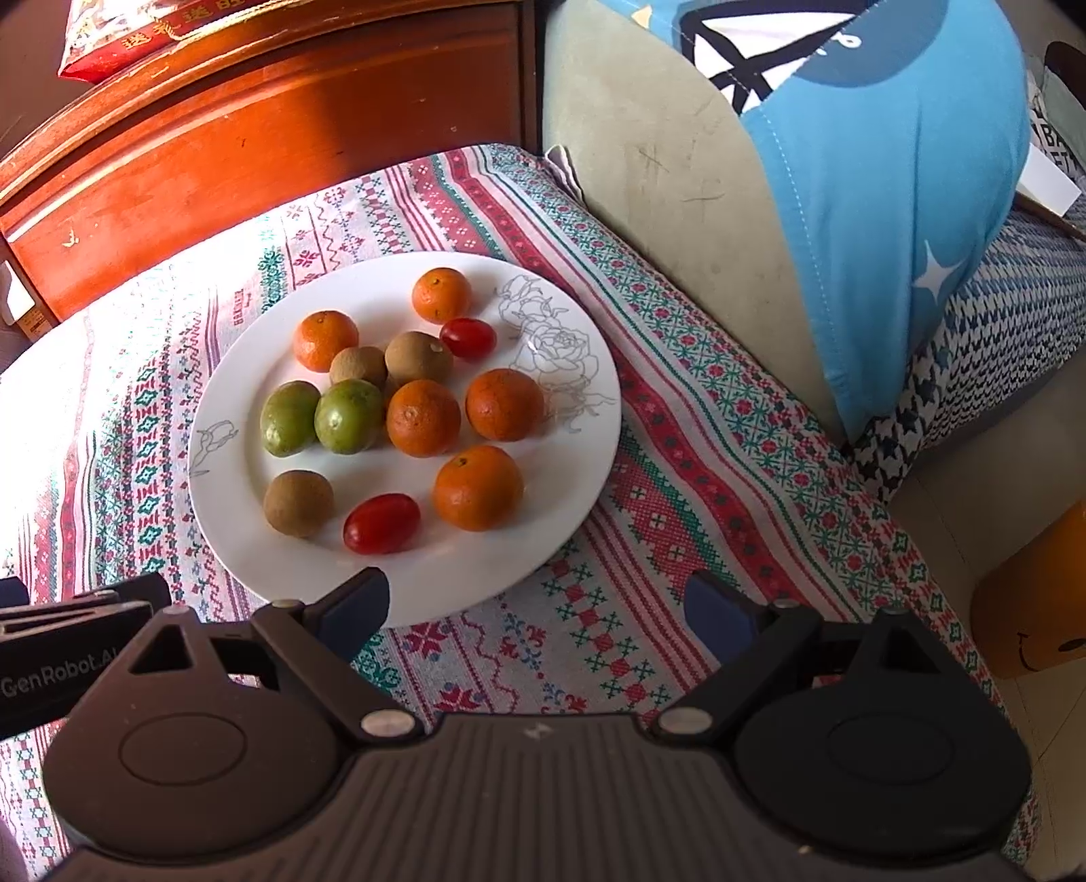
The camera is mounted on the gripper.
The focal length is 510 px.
Q1. For moving the orange at x=480, y=485 to the white plate at x=548, y=338, state the direction in the image: up or down.
A1. Up.

Q2. Horizontally in the photo, is the path from the white plate at x=548, y=338 to the cherry tomato at x=382, y=525 to the right or to the left?
A2. Left.

Q3. Looking at the picture, would you say the green fruit at x=288, y=412 is left or right of the orange at x=480, y=485?
A3. Left.

